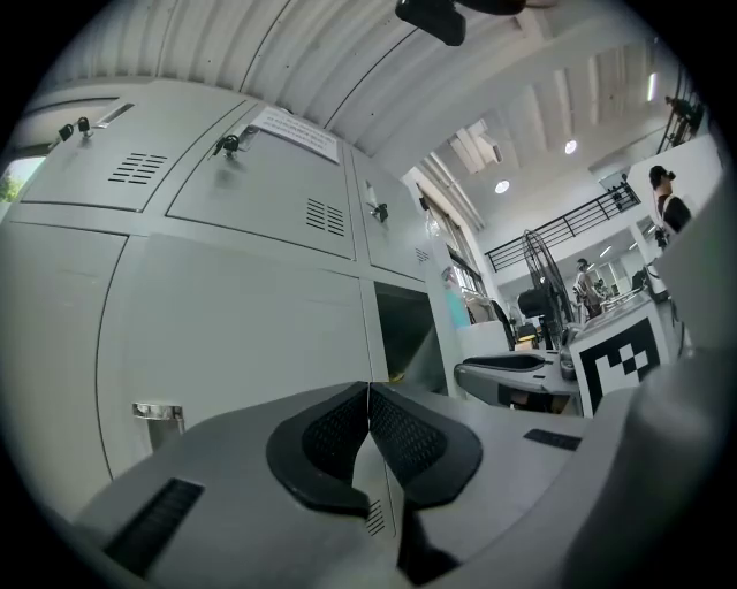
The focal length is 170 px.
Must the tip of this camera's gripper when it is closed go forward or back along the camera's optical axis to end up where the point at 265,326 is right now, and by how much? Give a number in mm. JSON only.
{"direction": "forward", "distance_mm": 46}

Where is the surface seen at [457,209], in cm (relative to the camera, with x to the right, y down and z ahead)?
(258.0, -255.7, 453.2)

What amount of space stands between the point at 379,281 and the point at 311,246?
4.92 inches

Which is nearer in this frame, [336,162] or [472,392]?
[472,392]

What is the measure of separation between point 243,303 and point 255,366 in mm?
62

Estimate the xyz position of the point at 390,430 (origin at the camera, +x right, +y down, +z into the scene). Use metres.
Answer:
(0.011, 0.072, 0.079)

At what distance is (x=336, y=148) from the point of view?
377mm

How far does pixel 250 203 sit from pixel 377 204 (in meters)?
0.286

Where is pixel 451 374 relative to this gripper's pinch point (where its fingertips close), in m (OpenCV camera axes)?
(0.081, 0.032, 0.061)

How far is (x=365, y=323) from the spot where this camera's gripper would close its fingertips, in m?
0.134

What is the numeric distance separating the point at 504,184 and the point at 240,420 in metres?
5.940

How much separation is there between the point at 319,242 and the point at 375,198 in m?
0.247

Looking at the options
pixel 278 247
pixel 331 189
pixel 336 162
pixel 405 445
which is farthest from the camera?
pixel 336 162

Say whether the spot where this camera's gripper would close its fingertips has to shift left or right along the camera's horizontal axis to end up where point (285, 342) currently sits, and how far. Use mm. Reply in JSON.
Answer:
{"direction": "left", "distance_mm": 94}

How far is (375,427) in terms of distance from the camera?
9.4cm

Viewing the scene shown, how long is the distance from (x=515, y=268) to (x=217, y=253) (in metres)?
5.398

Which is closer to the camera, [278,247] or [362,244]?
[278,247]

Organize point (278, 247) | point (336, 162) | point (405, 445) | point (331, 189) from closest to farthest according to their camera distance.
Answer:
point (405, 445) < point (278, 247) < point (331, 189) < point (336, 162)

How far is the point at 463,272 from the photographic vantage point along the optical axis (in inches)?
138.73

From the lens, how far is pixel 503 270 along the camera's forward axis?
4.013 m

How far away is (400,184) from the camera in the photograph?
56.5 cm

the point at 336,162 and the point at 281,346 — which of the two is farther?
the point at 336,162

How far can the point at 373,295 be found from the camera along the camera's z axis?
0.273m

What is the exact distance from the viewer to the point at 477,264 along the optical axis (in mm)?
4496

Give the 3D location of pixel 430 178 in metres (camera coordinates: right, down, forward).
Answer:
(1.461, -2.883, 3.675)

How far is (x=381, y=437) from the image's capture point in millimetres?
86

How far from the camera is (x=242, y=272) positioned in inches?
6.15
